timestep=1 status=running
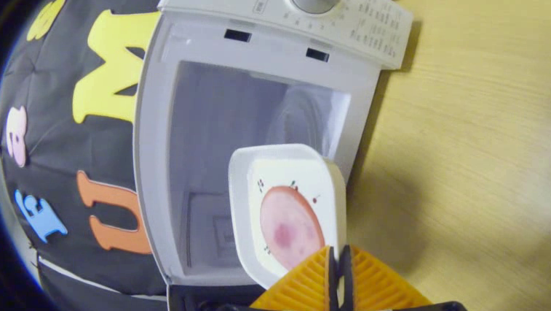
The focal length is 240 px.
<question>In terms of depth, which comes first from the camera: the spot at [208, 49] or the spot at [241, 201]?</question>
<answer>the spot at [208, 49]</answer>
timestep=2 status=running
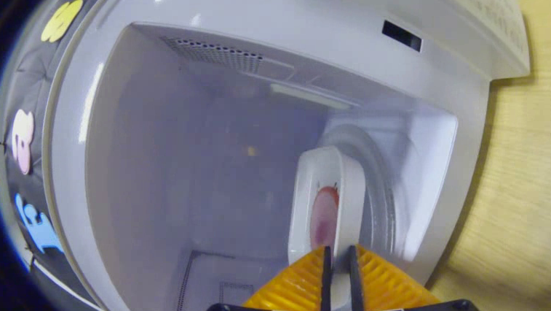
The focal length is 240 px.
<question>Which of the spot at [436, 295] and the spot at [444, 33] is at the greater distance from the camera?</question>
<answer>the spot at [436, 295]</answer>
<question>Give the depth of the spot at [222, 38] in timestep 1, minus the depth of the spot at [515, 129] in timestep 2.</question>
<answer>8.7 centimetres</answer>
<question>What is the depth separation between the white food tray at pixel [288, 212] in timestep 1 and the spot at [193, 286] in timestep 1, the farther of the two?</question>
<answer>12.0 centimetres</answer>
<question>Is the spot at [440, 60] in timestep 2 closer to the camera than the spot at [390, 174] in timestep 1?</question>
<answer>yes</answer>
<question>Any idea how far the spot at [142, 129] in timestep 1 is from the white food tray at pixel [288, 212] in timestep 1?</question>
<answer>16.0 centimetres</answer>
